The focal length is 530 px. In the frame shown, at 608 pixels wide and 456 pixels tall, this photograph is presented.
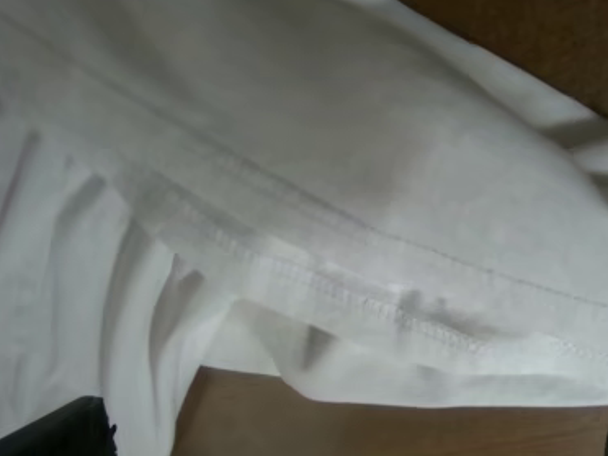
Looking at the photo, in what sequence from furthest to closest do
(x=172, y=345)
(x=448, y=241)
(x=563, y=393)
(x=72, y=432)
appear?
(x=172, y=345) → (x=563, y=393) → (x=448, y=241) → (x=72, y=432)

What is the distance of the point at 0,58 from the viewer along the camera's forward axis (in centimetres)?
21.4

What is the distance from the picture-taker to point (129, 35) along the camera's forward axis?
0.191 metres

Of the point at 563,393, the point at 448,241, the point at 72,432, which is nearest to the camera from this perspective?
the point at 72,432

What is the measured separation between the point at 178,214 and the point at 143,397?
91 millimetres

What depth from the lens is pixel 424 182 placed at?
16.0 centimetres

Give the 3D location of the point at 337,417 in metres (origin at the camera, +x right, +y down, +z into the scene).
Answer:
(0.015, 0.082, 0.229)

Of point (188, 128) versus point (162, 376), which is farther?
point (162, 376)

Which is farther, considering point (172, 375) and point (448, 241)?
point (172, 375)

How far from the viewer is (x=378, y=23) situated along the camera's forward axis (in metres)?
0.171

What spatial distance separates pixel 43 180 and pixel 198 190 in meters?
0.076

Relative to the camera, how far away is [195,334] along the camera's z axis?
0.219m

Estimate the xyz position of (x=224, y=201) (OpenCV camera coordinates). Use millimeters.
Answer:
(-27, -9, 187)

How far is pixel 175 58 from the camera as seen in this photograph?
0.607 feet

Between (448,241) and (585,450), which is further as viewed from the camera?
(585,450)

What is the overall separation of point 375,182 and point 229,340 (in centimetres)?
10.1

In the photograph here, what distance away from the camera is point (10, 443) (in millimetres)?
77

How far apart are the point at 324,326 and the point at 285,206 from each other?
0.155ft

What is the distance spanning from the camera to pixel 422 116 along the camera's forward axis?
0.157m

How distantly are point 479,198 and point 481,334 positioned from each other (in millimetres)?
52

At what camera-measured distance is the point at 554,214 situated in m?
0.153

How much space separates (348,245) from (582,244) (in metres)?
0.073

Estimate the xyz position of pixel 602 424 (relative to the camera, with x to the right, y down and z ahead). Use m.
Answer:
(0.118, 0.078, 0.197)
